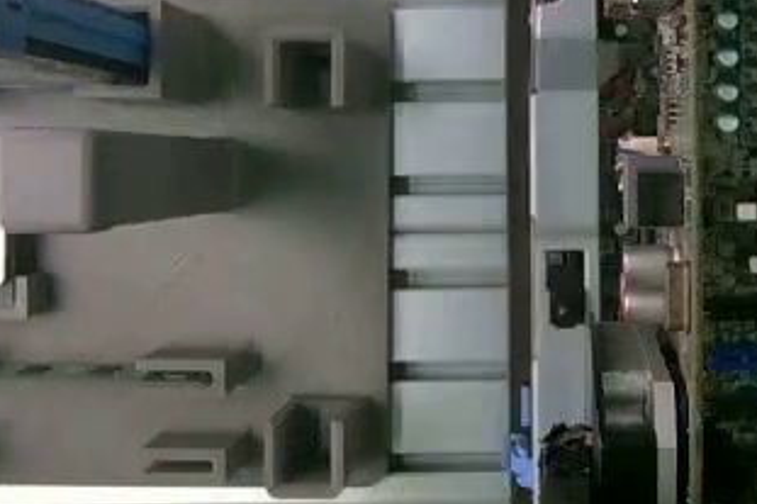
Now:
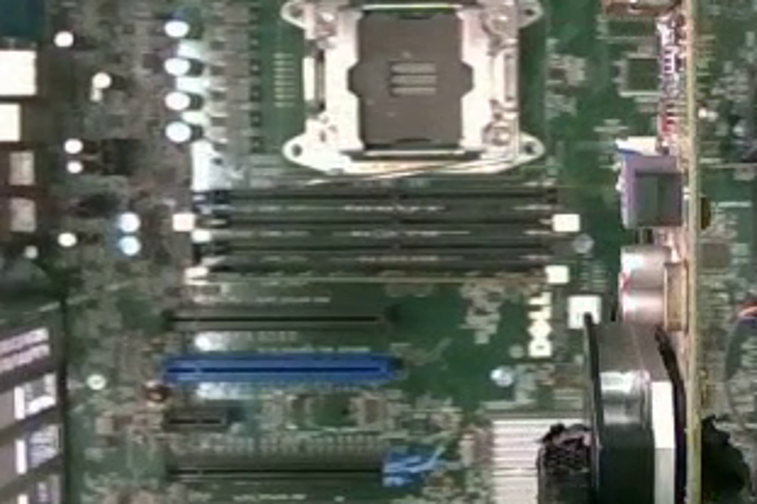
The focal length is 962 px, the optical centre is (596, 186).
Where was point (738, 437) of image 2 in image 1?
out of view
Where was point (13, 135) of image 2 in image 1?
hidden
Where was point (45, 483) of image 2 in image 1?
hidden
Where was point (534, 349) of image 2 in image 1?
out of view
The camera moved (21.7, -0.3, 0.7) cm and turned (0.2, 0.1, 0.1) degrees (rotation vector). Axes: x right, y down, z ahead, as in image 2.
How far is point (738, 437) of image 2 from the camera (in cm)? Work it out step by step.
In image 1: out of view, so can't triangulate
Depth by eye ≈ 39.6 cm
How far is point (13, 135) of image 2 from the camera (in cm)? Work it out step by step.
In image 1: hidden, so can't triangulate
Depth by eye ≈ 35.8 cm
